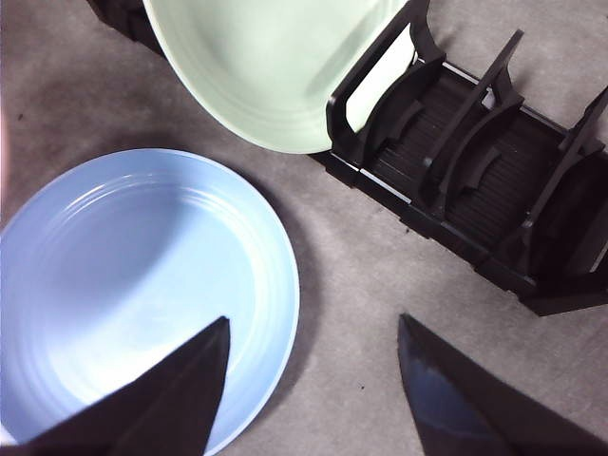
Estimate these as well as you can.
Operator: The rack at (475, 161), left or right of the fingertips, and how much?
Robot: Measured left/right from the fingertips, the rack at (475, 161) sits 11.0 cm right.
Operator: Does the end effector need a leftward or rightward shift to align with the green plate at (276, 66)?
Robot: Relative to the end effector, the green plate at (276, 66) falls on the left.
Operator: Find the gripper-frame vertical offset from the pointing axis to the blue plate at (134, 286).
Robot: In the gripper's own frame, the vertical correction needed to align with the blue plate at (134, 286) is 6.6 cm down.
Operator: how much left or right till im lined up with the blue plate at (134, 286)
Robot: Laterally, the blue plate at (134, 286) lies away from the gripper tips by 11.6 cm left.
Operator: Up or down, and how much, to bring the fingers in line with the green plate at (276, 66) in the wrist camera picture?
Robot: The gripper's vertical error to the green plate at (276, 66), expressed in its own frame, is 6.8 cm up.
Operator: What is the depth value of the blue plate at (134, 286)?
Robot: In camera coordinates, the blue plate at (134, 286) has a depth of 28.0 cm.
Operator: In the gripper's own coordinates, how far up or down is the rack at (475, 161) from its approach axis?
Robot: In the end effector frame, the vertical misalignment between the approach axis and the rack at (475, 161) is 0.8 cm up.
